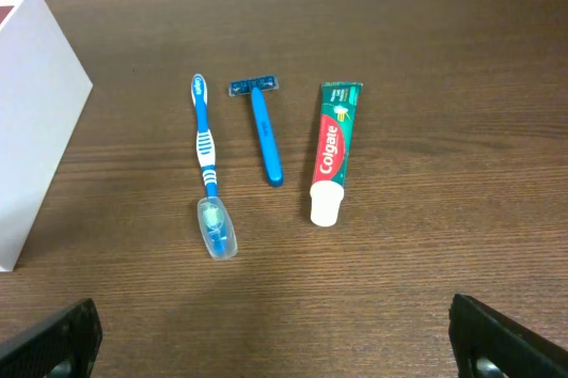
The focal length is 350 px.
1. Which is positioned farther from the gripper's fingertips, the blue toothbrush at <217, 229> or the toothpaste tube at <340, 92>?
the toothpaste tube
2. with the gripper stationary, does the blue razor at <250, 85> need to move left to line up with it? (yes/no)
no
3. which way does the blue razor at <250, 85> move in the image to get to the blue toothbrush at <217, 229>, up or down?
down
